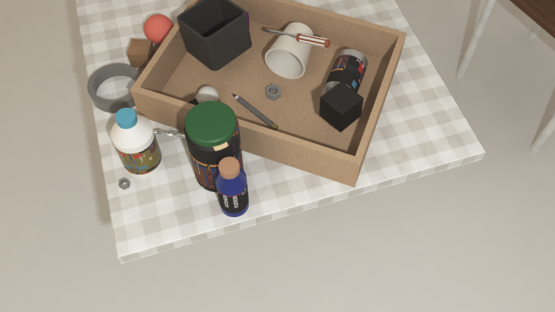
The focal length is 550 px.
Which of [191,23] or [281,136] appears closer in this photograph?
[281,136]

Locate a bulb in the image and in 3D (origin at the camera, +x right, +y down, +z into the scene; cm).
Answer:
[205,95], at (-12.6, -10.6, 96.5)

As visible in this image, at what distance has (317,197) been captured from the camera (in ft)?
2.960

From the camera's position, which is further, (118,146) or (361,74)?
(361,74)

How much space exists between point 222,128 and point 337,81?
0.260 metres

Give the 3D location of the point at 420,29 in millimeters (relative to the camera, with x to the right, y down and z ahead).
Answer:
(566, -500, 2142)

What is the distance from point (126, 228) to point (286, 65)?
414mm

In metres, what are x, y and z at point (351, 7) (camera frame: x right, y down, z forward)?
(0.153, -0.309, 1.133)

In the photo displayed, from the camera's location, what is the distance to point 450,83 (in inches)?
78.64

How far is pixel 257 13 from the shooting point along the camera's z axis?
3.553 feet

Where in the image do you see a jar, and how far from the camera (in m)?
[212, 140], 0.780 m

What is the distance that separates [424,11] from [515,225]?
0.955m

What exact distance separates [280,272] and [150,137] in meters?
0.882

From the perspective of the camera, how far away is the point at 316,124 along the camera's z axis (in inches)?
38.39

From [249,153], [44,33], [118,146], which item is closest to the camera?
[118,146]

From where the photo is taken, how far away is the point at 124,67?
1.016 metres

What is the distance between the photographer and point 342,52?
0.994 m

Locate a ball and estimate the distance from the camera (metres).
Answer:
(157, 28), 1.032 metres

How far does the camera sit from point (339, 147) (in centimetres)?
94.9

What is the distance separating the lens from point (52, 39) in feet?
6.919
